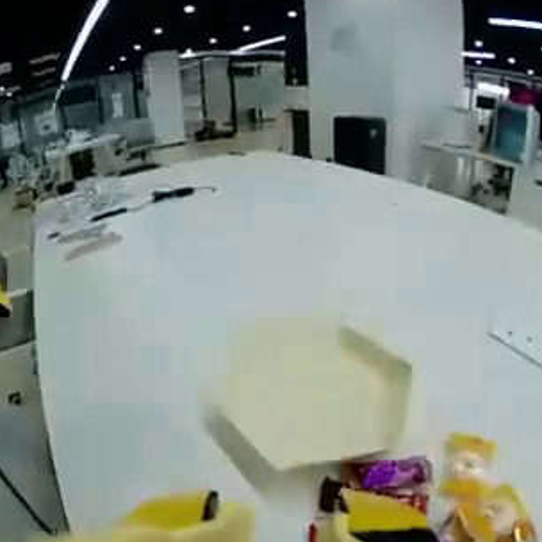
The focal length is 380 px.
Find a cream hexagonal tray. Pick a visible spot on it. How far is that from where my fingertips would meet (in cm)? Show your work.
Where the fingertips would meet: at (308, 479), depth ≈ 12.8 cm
Cream hexagonal tray: at (316, 393), depth ≈ 40.4 cm
Forward = object depth − fingertip depth = 40.4 − 12.8 = 27.6 cm
Right of the fingertips ≈ 3.2 cm
Down from the fingertips ≈ 1.7 cm
Straight-line distance = √(forward² + right² + down²) = √(27.6² + 3.2² + 1.7²) = 27.8 cm
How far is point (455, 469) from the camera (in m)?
0.298
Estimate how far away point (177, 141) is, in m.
5.871
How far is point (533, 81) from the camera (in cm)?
374.6
